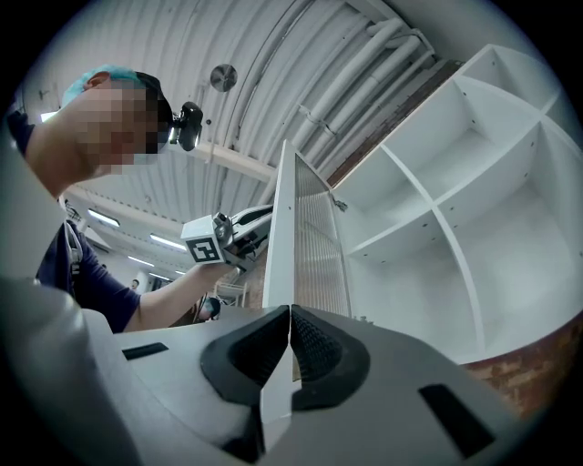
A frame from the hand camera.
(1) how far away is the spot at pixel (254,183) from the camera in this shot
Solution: about 5.7 ft
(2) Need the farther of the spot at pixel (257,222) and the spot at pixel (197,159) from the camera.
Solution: the spot at pixel (197,159)
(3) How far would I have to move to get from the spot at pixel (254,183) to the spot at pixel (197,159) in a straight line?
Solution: about 2.6 ft
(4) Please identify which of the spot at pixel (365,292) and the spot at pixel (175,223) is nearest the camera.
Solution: the spot at pixel (365,292)
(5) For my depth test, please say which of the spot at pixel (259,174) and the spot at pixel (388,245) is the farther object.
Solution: the spot at pixel (259,174)
